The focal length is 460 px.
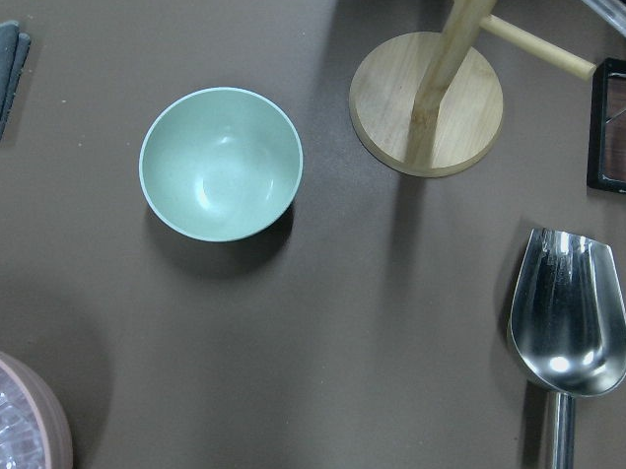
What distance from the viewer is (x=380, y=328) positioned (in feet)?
1.313

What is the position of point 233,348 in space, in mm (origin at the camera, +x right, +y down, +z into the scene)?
(-69, 99, 396)

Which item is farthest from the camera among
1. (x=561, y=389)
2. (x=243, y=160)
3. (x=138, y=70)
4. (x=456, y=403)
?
(x=138, y=70)

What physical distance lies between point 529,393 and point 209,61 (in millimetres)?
429

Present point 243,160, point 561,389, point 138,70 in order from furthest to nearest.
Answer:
point 138,70 > point 243,160 > point 561,389

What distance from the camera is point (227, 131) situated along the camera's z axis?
41.9 centimetres

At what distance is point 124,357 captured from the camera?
394 millimetres

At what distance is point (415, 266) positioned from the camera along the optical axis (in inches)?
16.25

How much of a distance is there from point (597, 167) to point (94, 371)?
48.9 centimetres

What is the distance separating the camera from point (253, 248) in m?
0.415

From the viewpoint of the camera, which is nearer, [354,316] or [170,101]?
[354,316]

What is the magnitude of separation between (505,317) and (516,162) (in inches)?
5.85

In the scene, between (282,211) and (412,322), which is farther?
(412,322)

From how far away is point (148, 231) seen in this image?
16.47 inches

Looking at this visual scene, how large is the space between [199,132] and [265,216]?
99 mm

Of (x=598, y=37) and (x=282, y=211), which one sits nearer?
(x=282, y=211)

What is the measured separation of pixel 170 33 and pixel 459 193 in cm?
33.1

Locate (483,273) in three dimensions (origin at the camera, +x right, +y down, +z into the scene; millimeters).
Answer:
(154, 35, 412)

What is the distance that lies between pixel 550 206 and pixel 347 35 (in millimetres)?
260

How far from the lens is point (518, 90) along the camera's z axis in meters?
0.452

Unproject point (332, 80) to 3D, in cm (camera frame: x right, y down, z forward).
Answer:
(2.0, -15.4, 45.3)

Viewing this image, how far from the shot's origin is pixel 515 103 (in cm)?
44.9

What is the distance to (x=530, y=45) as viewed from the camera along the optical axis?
285mm
